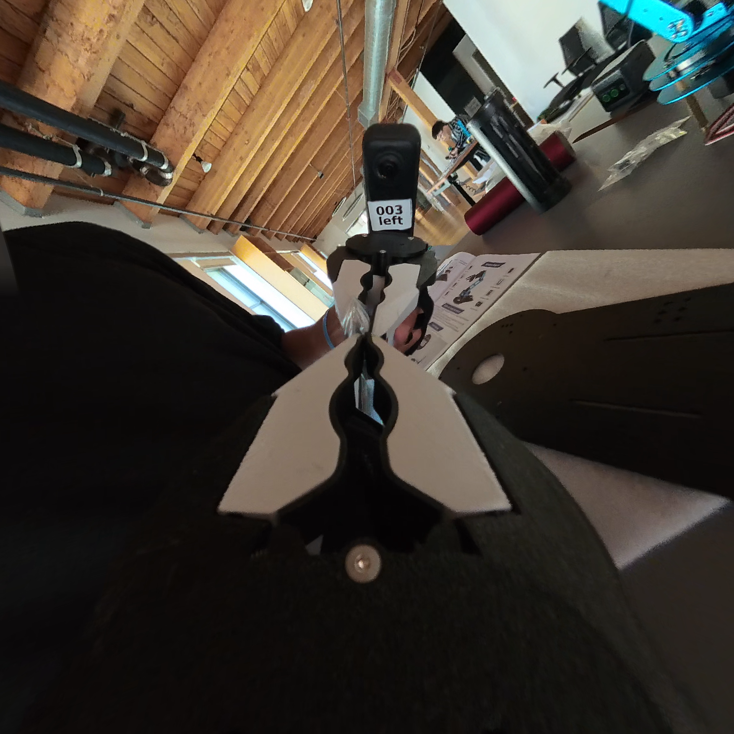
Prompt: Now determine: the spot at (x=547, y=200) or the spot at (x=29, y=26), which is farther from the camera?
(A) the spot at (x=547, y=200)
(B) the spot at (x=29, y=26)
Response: B

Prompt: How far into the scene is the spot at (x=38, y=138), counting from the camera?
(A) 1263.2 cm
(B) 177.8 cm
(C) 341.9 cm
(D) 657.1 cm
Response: B

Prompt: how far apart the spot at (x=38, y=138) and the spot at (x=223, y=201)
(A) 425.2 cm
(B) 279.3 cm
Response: B

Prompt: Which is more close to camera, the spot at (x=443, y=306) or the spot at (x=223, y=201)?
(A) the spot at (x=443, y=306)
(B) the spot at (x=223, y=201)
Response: A

